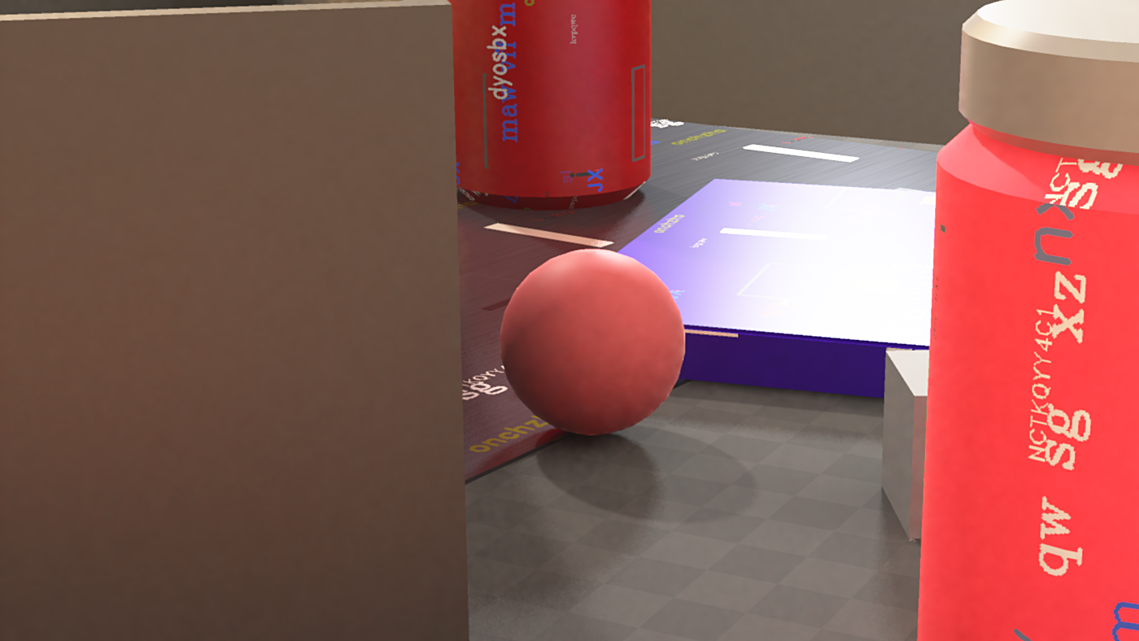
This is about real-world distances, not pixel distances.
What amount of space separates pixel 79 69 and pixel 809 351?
25.8 centimetres

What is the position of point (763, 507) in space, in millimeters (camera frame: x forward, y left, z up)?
(421, -41, -39)

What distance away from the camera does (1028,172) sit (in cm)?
25.2

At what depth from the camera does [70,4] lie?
2.054 feet

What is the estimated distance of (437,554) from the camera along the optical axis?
296 millimetres

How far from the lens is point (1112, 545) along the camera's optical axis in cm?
25.3

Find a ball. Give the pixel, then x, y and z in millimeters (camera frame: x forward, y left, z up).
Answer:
(592,342), at (438, -5, -5)

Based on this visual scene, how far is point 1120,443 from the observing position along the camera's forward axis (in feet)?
0.82

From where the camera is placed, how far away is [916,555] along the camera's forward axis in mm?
394

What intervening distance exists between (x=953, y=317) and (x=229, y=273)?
0.10 meters

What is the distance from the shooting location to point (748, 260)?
0.56 m

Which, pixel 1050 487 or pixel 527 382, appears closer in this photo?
pixel 1050 487

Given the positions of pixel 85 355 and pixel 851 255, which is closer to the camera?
pixel 85 355

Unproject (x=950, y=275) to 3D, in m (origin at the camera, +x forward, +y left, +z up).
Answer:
(0.267, -0.051, 0.006)

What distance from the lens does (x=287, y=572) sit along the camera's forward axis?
0.959 feet

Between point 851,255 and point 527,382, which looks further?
point 851,255

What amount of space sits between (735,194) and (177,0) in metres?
0.19

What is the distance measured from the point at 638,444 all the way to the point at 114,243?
8.05 inches
